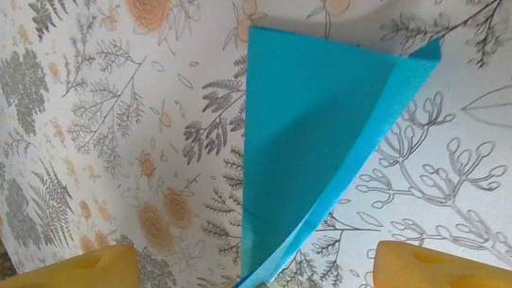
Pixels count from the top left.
The left/right displacement of the paper near (326,100) relative to the tool tip is 3.1 cm to the right.
The paper near (326,100) lies at roughly 15.6 cm from the camera.
